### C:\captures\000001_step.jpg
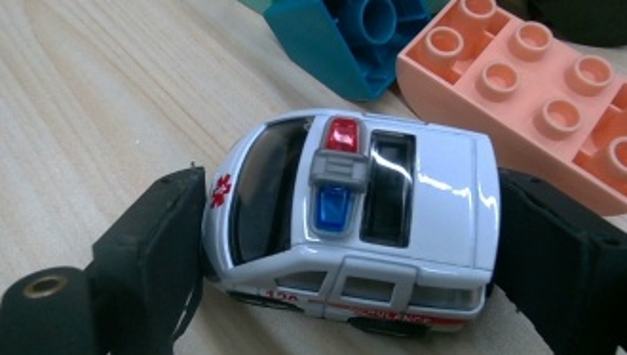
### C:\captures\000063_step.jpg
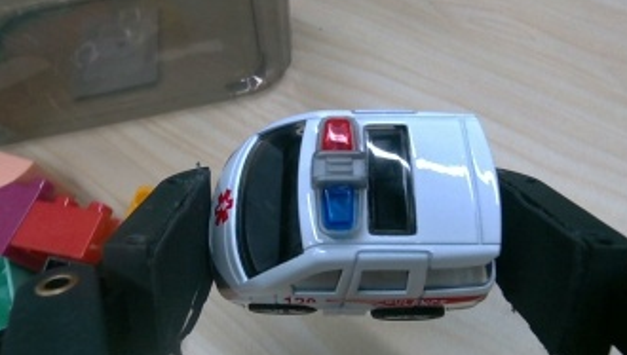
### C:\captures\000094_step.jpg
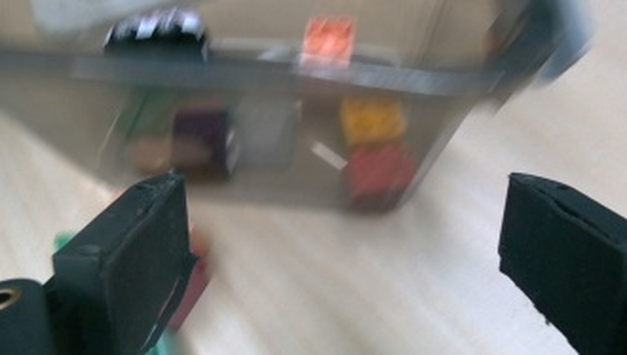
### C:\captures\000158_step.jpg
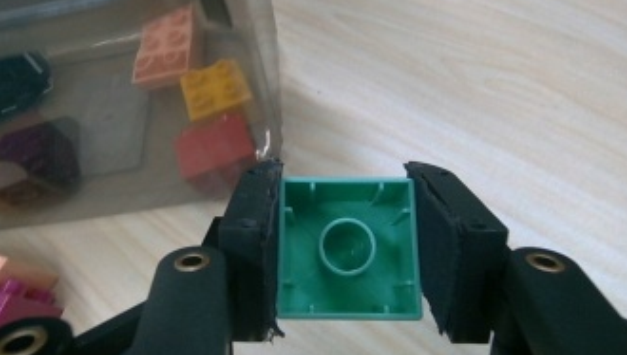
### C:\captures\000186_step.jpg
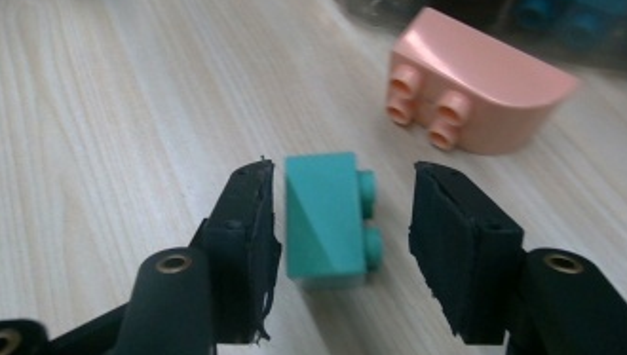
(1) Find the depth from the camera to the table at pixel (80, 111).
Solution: ~162 millimetres
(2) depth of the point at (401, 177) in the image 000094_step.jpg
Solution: ~201 millimetres
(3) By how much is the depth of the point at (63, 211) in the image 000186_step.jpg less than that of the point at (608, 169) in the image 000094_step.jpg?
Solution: 98 millimetres
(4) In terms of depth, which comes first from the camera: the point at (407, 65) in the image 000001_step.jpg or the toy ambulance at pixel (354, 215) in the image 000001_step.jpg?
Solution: the toy ambulance at pixel (354, 215) in the image 000001_step.jpg
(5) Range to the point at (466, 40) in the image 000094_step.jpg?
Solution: ~184 millimetres
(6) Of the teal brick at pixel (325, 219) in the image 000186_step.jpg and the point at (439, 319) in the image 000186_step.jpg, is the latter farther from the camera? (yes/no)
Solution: yes
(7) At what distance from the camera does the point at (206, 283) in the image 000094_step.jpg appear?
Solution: ~215 millimetres
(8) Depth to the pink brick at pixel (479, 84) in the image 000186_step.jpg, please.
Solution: ~113 millimetres
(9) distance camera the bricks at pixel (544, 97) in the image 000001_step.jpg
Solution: ~101 millimetres
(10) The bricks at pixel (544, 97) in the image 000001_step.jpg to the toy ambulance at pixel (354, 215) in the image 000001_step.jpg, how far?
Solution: ~62 millimetres
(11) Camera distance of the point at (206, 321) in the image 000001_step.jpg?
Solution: ~99 millimetres
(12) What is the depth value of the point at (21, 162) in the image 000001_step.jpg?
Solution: ~115 millimetres
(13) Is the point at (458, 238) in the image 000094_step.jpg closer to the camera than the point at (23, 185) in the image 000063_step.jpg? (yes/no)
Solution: no
